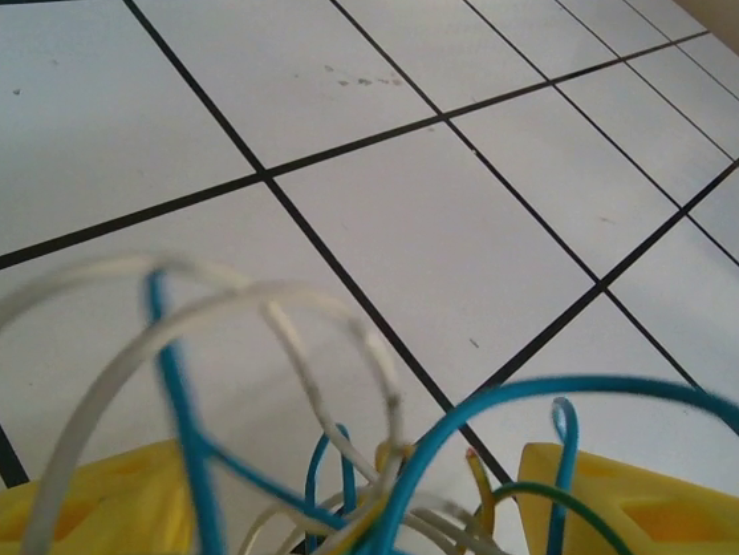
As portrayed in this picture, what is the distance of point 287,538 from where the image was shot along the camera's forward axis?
0.393 feet

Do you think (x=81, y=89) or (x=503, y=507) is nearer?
(x=503, y=507)

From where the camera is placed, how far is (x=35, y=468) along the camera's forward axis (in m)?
0.11

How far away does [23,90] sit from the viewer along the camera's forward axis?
158 mm

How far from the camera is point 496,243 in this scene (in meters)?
0.21

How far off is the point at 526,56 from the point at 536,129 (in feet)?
0.22

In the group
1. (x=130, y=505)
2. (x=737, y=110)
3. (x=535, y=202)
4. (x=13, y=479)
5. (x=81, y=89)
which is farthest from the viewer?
(x=737, y=110)

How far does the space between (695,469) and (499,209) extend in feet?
0.38

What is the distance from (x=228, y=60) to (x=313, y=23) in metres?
0.06

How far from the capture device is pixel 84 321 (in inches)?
5.04

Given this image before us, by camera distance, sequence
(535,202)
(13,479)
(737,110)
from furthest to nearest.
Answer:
(737,110), (535,202), (13,479)

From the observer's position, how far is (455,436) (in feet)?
0.50

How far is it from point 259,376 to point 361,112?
0.414 ft

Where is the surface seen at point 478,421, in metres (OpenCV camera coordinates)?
(0.032, 0.043, 0.158)

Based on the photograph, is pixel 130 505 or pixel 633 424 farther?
pixel 633 424

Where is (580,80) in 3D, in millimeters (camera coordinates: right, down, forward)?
(126, -118, 318)

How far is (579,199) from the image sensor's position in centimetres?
24.5

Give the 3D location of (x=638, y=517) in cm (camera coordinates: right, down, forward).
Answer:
(3.7, 3.3, 7.2)

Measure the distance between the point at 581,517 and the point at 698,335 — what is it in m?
0.19

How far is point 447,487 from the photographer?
0.468 feet

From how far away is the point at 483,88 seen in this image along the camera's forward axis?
0.27 m

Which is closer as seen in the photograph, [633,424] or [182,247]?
[182,247]
